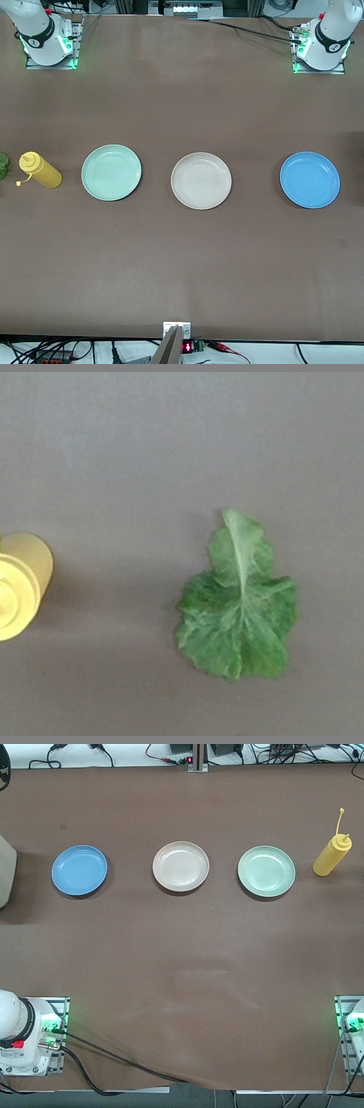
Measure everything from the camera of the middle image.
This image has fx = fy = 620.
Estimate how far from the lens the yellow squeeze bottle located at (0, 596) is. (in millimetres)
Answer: 434
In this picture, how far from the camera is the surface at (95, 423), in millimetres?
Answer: 587
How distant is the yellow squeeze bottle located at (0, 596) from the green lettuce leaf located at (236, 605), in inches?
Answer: 9.9
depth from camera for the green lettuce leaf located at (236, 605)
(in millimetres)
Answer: 606
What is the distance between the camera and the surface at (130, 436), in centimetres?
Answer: 59.3
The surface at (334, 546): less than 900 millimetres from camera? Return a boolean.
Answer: True
